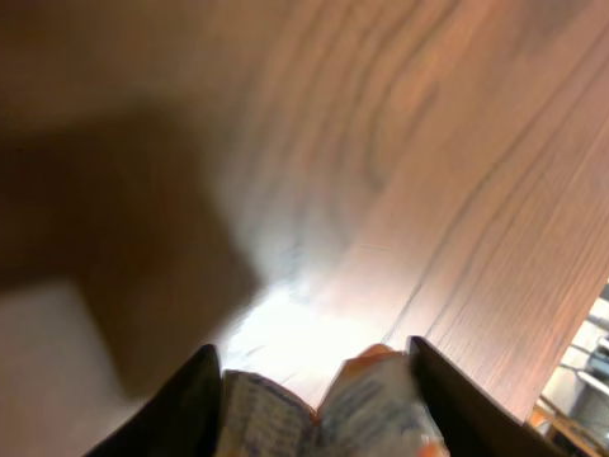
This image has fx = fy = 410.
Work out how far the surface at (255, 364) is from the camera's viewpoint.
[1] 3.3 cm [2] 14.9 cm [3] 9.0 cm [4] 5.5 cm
2
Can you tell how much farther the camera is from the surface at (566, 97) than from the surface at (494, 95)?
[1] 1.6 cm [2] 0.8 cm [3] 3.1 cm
3
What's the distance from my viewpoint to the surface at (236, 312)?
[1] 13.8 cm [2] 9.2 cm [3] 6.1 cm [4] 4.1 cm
1
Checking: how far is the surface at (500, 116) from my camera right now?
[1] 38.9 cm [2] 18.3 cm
2
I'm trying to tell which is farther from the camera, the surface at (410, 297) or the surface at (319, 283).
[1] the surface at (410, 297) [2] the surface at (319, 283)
1
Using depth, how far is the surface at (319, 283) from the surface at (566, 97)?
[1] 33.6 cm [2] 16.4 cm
2
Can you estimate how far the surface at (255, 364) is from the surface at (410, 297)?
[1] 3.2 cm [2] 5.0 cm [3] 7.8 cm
3
